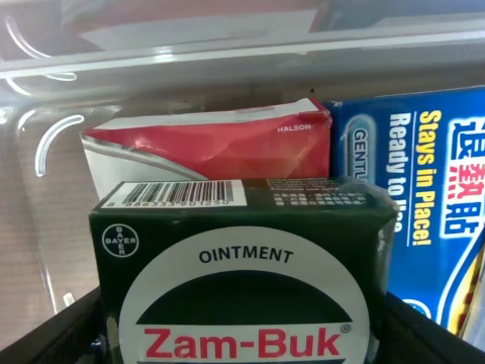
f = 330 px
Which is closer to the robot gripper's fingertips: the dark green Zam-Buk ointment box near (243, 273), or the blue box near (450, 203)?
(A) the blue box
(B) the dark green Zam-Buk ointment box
B
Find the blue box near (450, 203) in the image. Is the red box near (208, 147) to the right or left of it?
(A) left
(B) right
A
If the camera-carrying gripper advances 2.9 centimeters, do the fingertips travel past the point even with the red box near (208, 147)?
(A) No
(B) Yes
B
